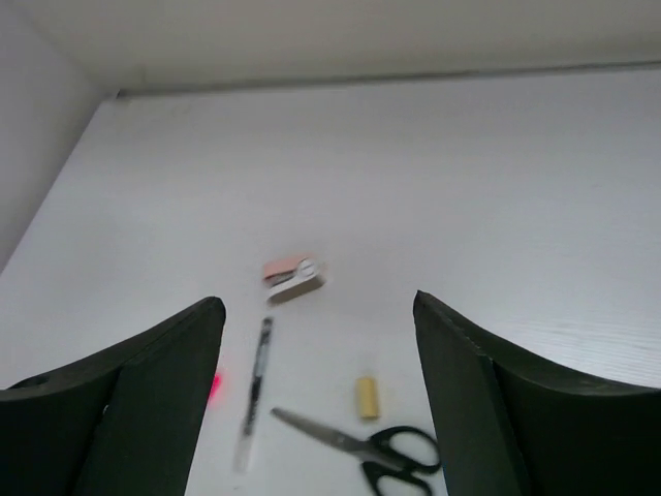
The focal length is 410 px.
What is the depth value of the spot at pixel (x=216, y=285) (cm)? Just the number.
46.1

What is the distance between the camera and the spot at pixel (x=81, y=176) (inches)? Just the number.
24.6

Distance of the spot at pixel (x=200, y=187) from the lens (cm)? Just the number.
53.6

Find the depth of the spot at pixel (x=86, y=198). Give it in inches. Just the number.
23.5

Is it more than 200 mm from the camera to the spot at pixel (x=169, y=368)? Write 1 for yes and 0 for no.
0

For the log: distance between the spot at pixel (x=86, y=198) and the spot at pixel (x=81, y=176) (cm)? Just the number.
5.4

